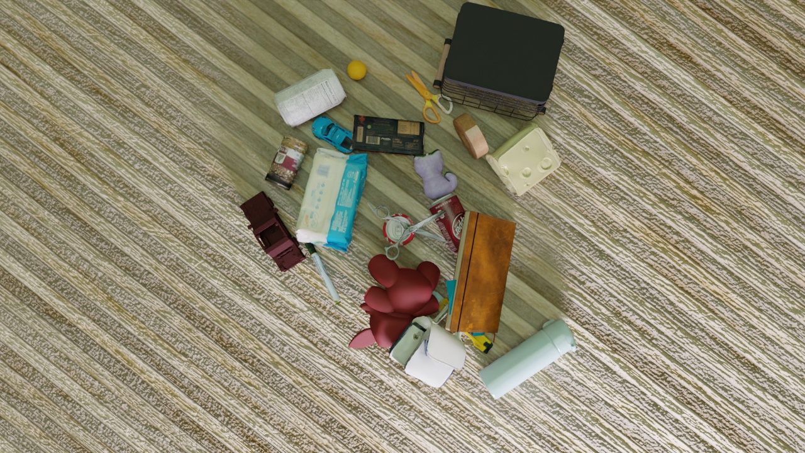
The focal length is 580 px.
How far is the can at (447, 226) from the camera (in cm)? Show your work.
Opposite edges: (431, 203), (457, 252)
Real size ~ 11.4 cm
Size in the image = sqrt((457 - 431)**2 + (252 - 203)**2) = 55 px
Depth = focal length * real size / size in the image = 580 * 11.4 / 55 = 120.2 cm
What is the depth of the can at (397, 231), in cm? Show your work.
Opposite edges: (382, 233), (414, 233)
Real size ~ 6.5 cm
Size in the image = 414 - 382 = 32 px
Depth = focal length * real size / size in the image = 580 * 6.5 / 32 = 117.8 cm
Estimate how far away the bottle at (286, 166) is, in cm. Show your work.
Opposite edges: (297, 139), (276, 184)
Real size ~ 10.5 cm
Size in the image = sqrt((297 - 276)**2 + (184 - 139)**2) = 50 px
Depth = focal length * real size / size in the image = 580 * 10.5 / 50 = 121.8 cm
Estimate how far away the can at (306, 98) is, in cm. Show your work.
Opposite edges: (279, 113), (340, 82)
Real size ~ 14.2 cm
Size in the image = sqrt((340 - 279)**2 + (113 - 82)**2) = 68 px
Depth = focal length * real size / size in the image = 580 * 14.2 / 68 = 121.1 cm
